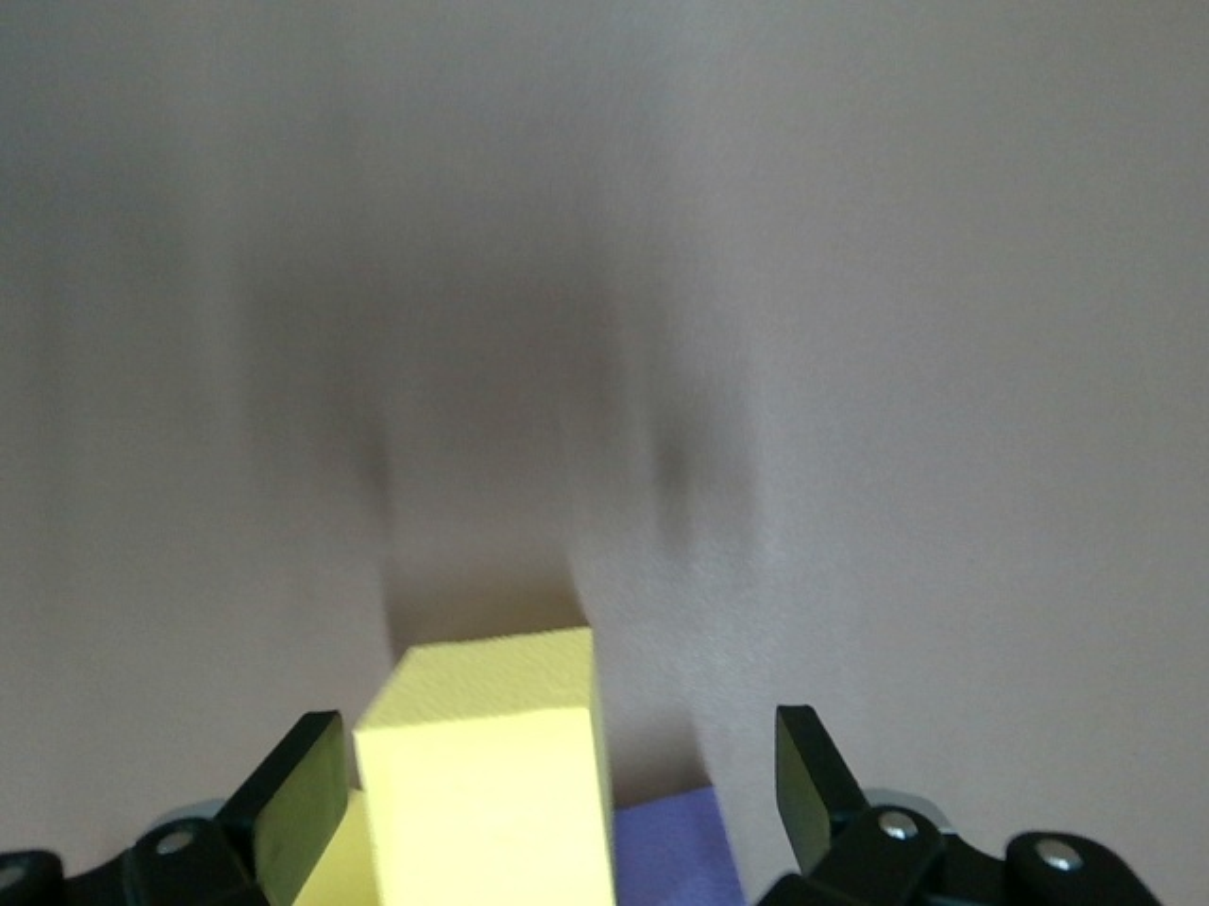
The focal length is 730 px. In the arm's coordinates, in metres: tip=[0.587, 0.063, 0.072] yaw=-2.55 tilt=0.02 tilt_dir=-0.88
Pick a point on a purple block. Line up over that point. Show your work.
Purple block: pixel (671, 850)
Spot straight below the gripper: (570, 651)
Gap right in the image ≈ 0.028 m
Gap up in the image ≈ -0.059 m
Image right, in the arm's axes = (cos(yaw), sin(yaw)) = (cos(-2.55), sin(-2.55)) = (-0.830, -0.558)
Image up, in the arm's axes = (-sin(yaw), cos(yaw)) = (0.558, -0.830)
Move = gap right · image right + gap up · image up = 0.028 · (-0.830, -0.558) + (-0.059) · (0.558, -0.830) = (-0.056, 0.033) m
New position = tip + move = (0.587, 0.063) + (-0.056, 0.033) = (0.531, 0.096) m
Length of the move = √((-0.056)² + 0.033²) = 0.065 m
Lined up before the move (within 0.02 m)? 0.065 ≥ 0.02, so no
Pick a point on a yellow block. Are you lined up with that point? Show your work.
Yellow block: pixel (488, 774)
Spot straight below the gripper: (570, 651)
Gap right in the image ≈ -0.020 m
Gap up in the image ≈ -0.021 m
Image right, in the arm's axes = (cos(yaw), sin(yaw)) = (cos(-2.55), sin(-2.55)) = (-0.830, -0.558)
Image up, in the arm's axes = (-sin(yaw), cos(yaw)) = (0.558, -0.830)
Move = gap right · image right + gap up · image up = -0.020 · (-0.830, -0.558) + (-0.021) · (0.558, -0.830) = (0.005, 0.029) m
New position = tip + move = (0.587, 0.063) + (0.005, 0.029) = (0.592, 0.092) m
Length of the move = √(0.005² + 0.029²) = 0.029 m
Lined up (within 0.02 m)? 0.029 ≥ 0.02, so no
